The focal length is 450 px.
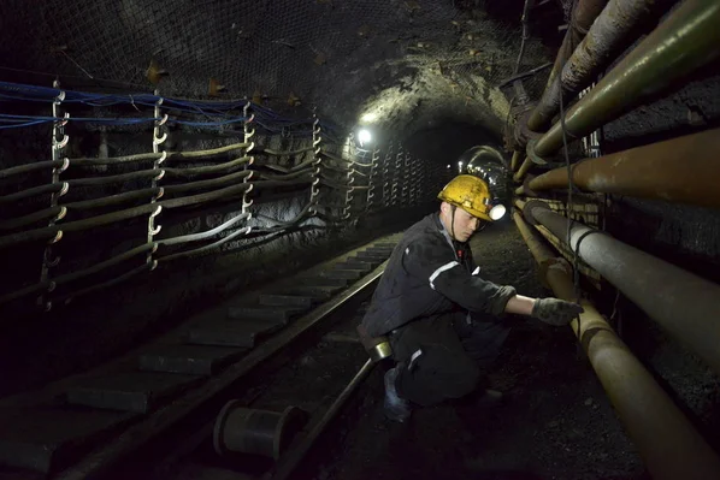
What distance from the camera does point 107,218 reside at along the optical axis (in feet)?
13.1

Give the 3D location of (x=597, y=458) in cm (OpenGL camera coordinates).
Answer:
(141, -130, -269)

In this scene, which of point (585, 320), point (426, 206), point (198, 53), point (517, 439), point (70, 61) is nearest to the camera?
point (585, 320)

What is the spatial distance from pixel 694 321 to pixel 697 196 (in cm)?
37

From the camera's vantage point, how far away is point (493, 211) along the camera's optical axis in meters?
3.30

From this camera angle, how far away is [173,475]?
9.39 ft

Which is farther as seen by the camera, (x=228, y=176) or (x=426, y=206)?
(x=426, y=206)

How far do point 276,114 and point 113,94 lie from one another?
2758 mm

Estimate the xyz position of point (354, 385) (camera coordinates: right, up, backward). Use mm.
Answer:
(-46, -1233, -3844)

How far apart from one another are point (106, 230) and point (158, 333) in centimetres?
124

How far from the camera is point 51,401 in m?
3.40

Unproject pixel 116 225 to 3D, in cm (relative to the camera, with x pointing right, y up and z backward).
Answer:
(-230, 14, -429)

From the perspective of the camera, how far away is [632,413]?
1.66 m

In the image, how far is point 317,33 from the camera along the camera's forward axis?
617cm

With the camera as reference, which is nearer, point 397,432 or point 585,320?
point 585,320

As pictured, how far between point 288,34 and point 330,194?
12.3ft

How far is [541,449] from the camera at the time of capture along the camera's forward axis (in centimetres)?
296

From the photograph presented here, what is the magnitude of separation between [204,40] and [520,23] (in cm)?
384

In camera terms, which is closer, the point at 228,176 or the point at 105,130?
the point at 105,130

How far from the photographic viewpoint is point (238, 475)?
9.27 feet

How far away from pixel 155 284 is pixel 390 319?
2771 millimetres

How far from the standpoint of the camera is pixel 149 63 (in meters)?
4.47

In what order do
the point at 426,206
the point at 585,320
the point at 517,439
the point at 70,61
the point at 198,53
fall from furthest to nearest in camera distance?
1. the point at 426,206
2. the point at 198,53
3. the point at 70,61
4. the point at 517,439
5. the point at 585,320
